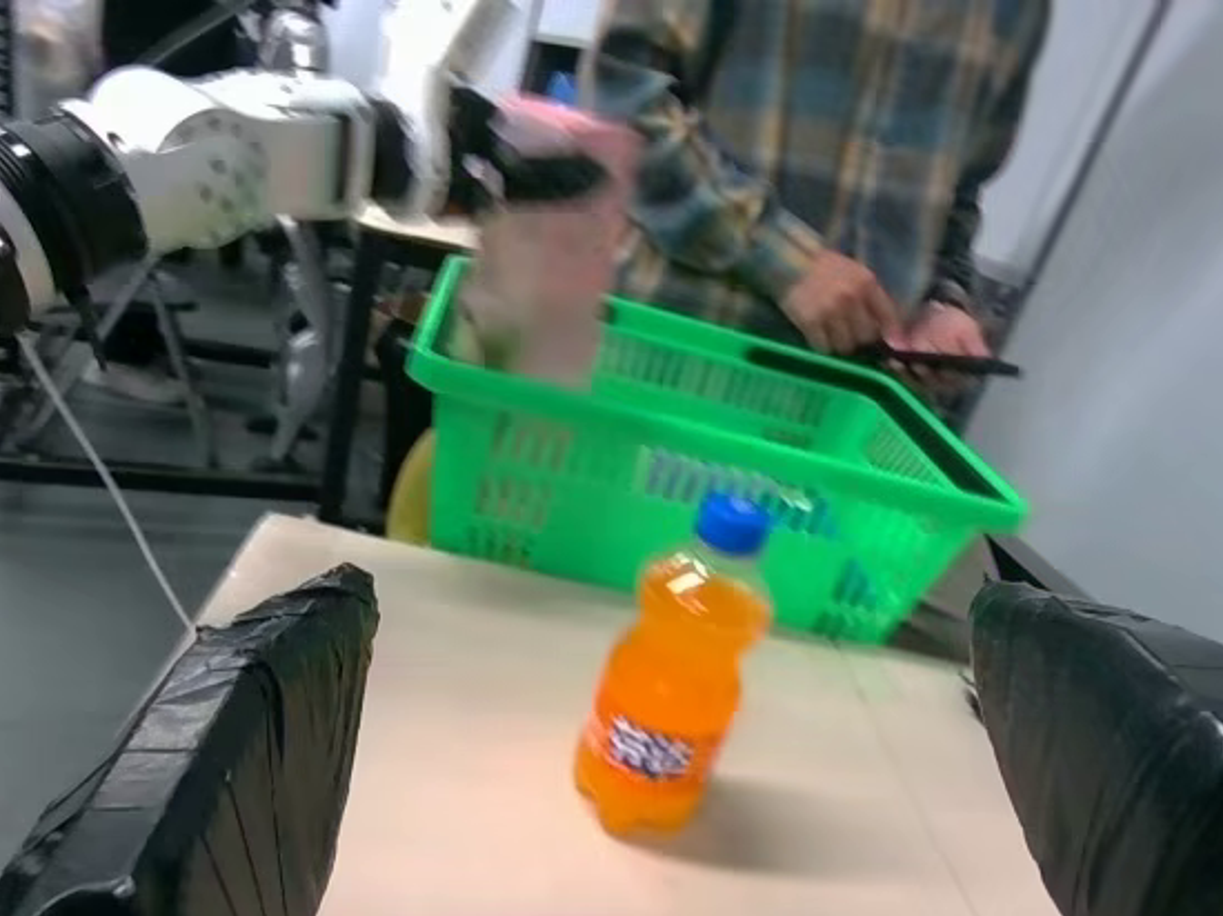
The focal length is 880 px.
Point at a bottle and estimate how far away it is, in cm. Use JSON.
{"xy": [668, 699], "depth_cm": 36.7}
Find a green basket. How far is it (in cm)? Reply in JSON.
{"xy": [570, 483], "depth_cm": 56.2}
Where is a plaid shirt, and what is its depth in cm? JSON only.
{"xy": [850, 132], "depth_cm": 87.7}
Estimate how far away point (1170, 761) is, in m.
0.067
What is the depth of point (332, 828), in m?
0.089
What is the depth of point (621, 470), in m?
0.555
